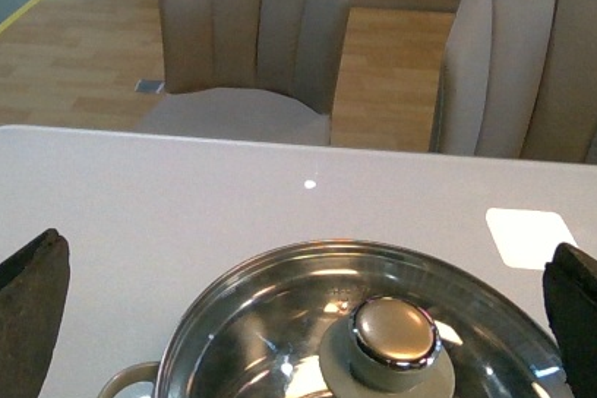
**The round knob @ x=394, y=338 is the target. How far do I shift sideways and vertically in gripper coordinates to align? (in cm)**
Right by 6.3 centimetres / down by 16.5 centimetres.

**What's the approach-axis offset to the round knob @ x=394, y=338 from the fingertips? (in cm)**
12.3 centimetres.

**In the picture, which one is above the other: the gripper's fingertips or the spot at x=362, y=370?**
The gripper's fingertips.

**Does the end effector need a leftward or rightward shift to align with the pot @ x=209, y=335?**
Left.

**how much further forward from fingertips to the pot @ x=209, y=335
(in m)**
0.174 metres.

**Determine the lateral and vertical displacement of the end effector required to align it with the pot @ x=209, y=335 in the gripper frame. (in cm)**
Left by 3.4 centimetres / down by 22.1 centimetres.

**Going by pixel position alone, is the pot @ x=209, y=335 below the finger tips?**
Yes.

